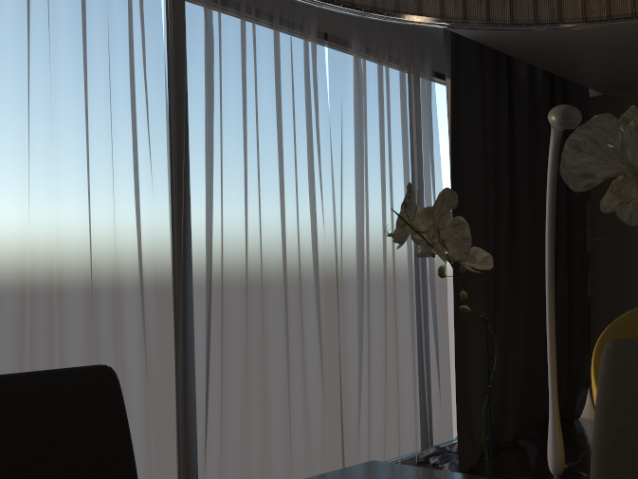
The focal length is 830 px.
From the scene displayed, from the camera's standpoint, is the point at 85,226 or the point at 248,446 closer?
the point at 85,226

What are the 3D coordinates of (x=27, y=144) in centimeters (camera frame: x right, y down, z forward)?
(-106, -34, 320)

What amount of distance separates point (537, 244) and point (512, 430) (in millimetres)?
1279

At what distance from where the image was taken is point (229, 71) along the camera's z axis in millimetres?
4062

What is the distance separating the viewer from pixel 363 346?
4.68 m

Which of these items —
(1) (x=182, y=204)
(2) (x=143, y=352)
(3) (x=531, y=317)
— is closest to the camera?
(2) (x=143, y=352)

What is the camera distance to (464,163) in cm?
497

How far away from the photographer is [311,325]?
435 centimetres

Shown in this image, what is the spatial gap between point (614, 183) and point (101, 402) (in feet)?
4.08

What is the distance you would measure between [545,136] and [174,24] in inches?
113

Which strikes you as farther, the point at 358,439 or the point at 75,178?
the point at 358,439

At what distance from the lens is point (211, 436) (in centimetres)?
383

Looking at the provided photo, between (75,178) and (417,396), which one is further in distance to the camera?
(417,396)

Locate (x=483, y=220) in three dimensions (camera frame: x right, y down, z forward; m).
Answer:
(0.99, -0.11, 4.95)

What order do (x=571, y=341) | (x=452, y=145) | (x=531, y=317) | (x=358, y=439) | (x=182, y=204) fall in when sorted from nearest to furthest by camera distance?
(x=182, y=204), (x=358, y=439), (x=452, y=145), (x=531, y=317), (x=571, y=341)

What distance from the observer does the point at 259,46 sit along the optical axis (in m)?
4.25

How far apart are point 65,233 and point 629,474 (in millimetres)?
2452

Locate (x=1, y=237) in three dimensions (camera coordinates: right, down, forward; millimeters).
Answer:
(-1141, -5, 3178)

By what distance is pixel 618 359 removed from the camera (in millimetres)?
1622

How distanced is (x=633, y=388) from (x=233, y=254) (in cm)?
262

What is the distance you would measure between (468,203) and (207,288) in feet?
6.12

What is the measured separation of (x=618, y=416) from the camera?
1589mm

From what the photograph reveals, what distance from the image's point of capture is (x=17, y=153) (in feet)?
10.5
